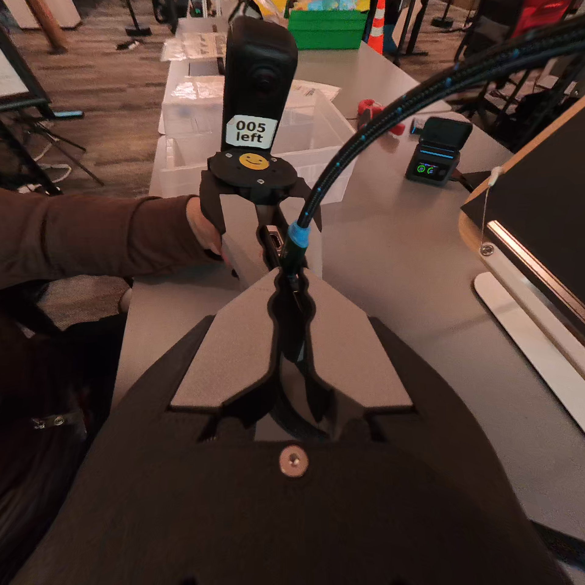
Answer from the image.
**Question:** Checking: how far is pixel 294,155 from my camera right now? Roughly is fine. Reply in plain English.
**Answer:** From the viewpoint of this photo, pixel 294,155 is 33 cm away.

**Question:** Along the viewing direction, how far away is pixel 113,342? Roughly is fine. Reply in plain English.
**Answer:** Pixel 113,342 appears at a camera distance of 46 cm.

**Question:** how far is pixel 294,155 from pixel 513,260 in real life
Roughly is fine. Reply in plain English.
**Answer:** A straight line from pixel 513,260 to pixel 294,155 would be 28 cm long.

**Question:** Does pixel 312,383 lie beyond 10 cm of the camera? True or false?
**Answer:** false

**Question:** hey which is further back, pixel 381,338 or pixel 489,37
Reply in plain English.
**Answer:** Between pixel 381,338 and pixel 489,37, the more distant from the lens is pixel 489,37.

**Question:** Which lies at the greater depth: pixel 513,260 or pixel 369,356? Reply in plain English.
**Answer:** For pixel 513,260 versus pixel 369,356, the deeper object is pixel 513,260.

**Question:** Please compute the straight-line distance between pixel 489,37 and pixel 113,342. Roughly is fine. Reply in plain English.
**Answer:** Going straight from pixel 489,37 to pixel 113,342 covers 290 cm.

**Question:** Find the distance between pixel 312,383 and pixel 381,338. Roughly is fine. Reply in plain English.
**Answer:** The segment joining pixel 312,383 and pixel 381,338 has a length of 3 cm.

